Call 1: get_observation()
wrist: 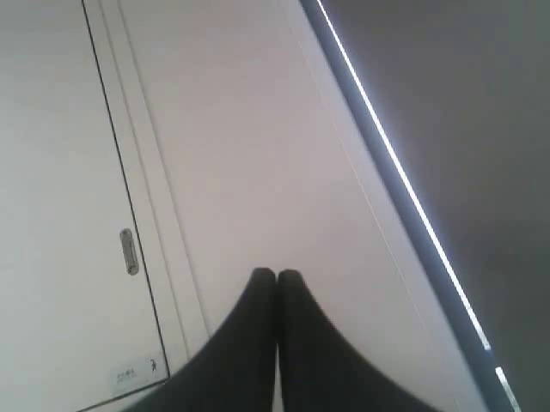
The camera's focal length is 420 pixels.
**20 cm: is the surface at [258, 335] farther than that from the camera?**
No.

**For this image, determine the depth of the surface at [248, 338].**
8.1 cm.

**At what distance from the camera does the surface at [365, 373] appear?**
7.2 cm.

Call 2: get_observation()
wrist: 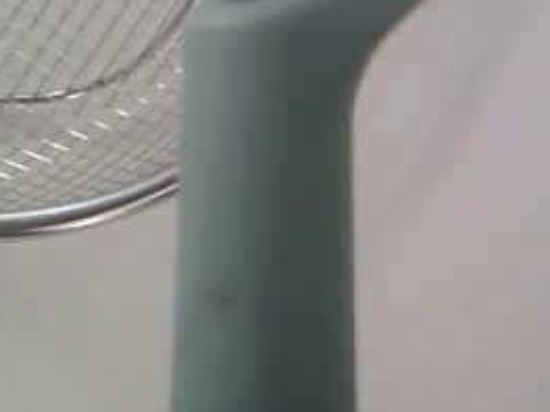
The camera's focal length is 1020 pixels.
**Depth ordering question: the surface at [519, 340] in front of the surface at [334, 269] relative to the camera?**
No.

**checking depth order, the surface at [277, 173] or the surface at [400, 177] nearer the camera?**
The surface at [277, 173].

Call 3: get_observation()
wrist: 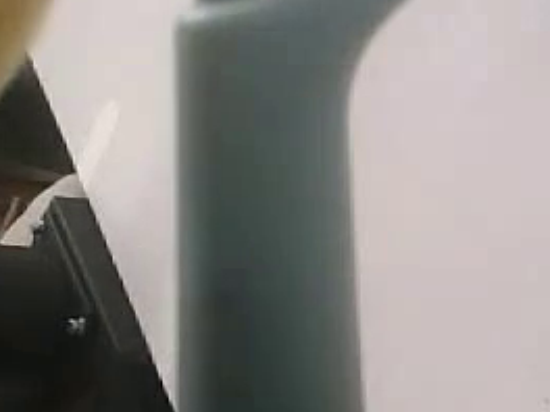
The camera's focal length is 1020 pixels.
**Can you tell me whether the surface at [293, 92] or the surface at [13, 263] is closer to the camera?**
The surface at [293, 92].

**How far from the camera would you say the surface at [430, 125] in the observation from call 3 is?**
31.3 cm.

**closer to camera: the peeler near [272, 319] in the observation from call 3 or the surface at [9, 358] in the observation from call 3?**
The peeler near [272, 319] in the observation from call 3.

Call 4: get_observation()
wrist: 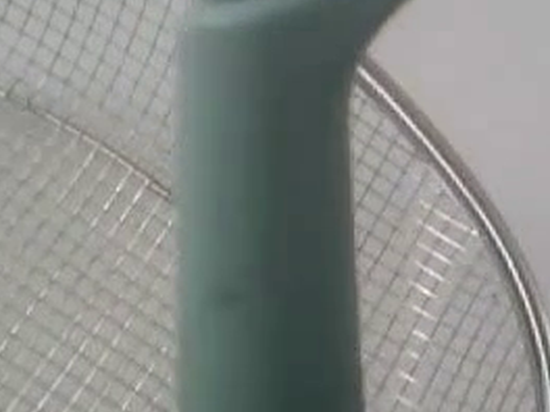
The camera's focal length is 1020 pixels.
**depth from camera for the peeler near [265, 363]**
9.9 cm.

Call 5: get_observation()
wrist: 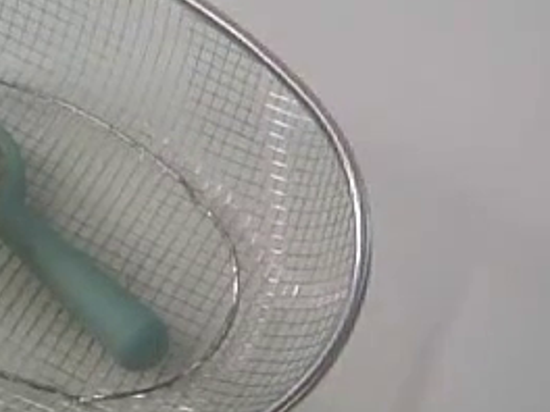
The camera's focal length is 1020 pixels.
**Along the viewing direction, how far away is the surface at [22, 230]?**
44.2 cm.

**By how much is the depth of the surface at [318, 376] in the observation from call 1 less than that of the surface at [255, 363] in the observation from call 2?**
3.2 cm.

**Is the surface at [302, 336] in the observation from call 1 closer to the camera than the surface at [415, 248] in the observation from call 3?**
Yes.

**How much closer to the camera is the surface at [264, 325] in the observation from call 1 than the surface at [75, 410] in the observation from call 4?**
19.6 cm.

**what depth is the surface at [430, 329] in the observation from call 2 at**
29.0 cm.

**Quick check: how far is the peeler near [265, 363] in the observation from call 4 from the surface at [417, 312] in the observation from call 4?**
19.5 cm.

